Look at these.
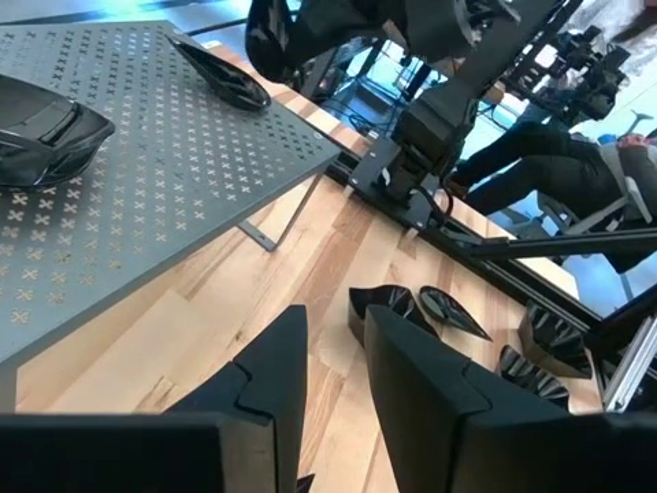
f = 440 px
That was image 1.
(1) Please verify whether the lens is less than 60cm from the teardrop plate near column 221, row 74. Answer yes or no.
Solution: Yes.
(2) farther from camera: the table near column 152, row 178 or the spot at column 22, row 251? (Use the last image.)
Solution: I'd go with the table near column 152, row 178.
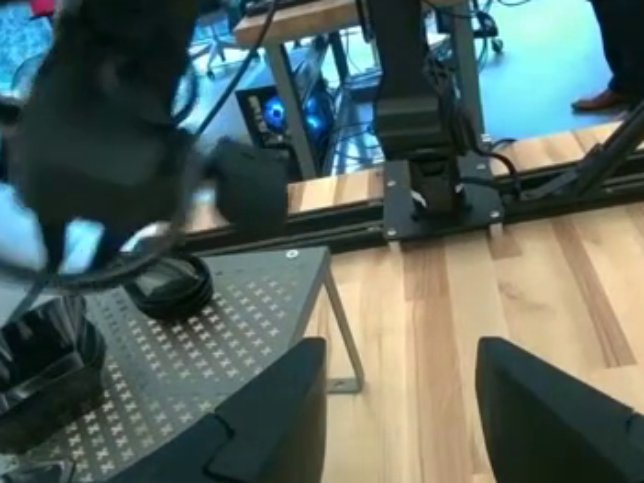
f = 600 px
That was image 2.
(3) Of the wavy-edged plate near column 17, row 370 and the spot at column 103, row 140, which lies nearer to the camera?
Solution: The spot at column 103, row 140, by the look of it.
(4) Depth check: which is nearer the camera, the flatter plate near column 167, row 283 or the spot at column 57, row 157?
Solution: the spot at column 57, row 157
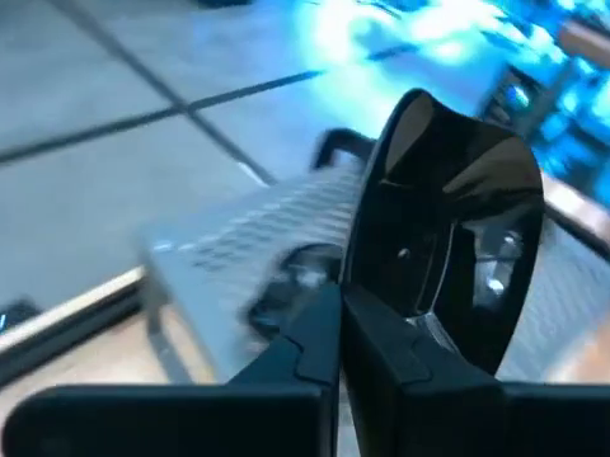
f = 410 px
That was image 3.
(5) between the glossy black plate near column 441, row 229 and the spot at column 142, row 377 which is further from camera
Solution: It's the spot at column 142, row 377.
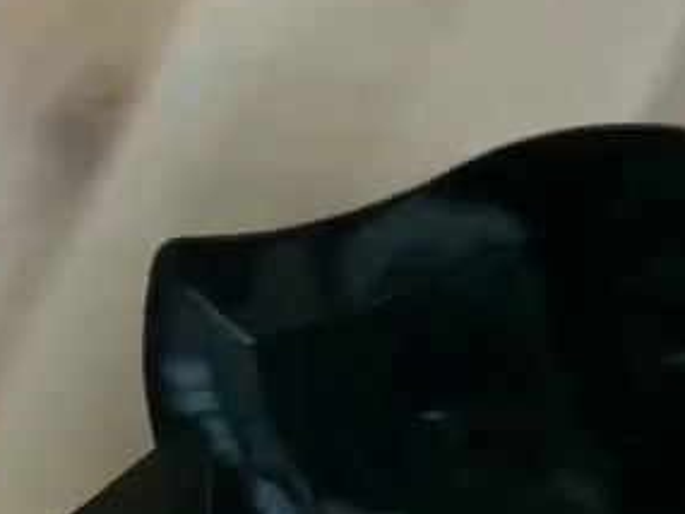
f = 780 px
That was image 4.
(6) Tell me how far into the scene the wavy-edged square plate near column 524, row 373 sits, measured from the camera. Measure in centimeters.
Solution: It's roughly 12.3cm from the lens.
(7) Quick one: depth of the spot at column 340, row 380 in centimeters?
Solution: Its depth is about 11.3cm.
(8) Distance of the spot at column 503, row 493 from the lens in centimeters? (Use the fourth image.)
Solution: Roughly 8.4cm.
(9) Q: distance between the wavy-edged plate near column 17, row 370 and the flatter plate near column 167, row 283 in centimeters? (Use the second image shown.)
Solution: Around 10.1cm, point to point.
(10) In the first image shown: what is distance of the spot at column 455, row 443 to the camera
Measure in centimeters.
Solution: Around 6.1cm.
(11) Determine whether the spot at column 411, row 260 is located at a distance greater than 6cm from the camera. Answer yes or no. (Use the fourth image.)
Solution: Yes.
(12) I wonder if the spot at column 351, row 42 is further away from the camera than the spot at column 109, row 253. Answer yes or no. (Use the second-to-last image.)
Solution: Yes.
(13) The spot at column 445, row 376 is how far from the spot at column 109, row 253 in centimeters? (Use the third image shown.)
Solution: About 147.1cm apart.
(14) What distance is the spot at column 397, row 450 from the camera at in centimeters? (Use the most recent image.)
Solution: I'd say 11.1cm.
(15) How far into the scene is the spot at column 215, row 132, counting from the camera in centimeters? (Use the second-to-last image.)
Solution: 196.6cm or so.
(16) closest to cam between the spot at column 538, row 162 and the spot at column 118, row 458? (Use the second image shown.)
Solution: The spot at column 118, row 458 is in front.
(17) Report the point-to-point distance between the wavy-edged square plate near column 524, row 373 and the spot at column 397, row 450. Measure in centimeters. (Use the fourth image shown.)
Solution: ~2.5cm
